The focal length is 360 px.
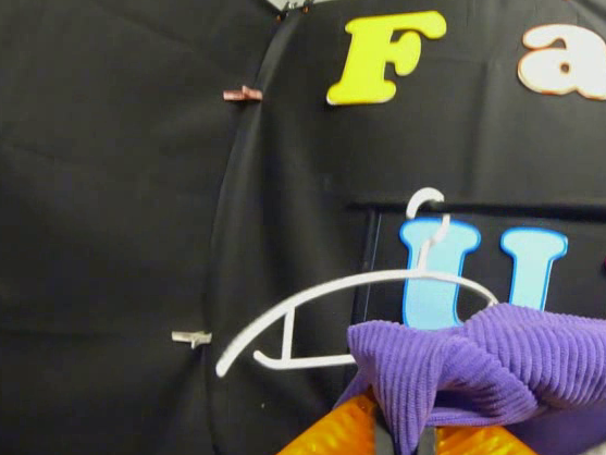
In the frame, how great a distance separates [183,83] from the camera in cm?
82.7

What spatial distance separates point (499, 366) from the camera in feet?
0.31

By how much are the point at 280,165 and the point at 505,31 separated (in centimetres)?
68.3

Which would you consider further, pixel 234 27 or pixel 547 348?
pixel 234 27

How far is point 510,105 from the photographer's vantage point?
57.4 cm

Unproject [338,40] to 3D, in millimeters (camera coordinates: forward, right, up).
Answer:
(872, 66, 608)

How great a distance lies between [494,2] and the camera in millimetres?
610

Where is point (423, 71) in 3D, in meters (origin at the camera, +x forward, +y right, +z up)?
(0.701, 0.258, 0.418)

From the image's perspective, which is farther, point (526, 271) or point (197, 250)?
point (197, 250)

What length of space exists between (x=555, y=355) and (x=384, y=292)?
63.1 cm

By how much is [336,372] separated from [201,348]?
0.40 m

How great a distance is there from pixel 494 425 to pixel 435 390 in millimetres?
30

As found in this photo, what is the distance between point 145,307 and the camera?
79.2cm

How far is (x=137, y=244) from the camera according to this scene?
2.554 ft

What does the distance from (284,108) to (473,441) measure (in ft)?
3.23

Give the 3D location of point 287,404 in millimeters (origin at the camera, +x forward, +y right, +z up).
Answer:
(802, -71, -513)

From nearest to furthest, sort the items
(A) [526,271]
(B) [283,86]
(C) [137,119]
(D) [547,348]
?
(D) [547,348]
(A) [526,271]
(C) [137,119]
(B) [283,86]

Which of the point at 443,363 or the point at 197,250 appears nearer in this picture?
the point at 443,363

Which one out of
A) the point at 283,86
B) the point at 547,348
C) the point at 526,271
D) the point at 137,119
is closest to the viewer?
the point at 547,348

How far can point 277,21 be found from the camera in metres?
1.04

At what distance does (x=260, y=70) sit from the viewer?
1028 mm

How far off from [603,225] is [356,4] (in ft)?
3.18

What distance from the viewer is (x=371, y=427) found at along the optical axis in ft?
0.33
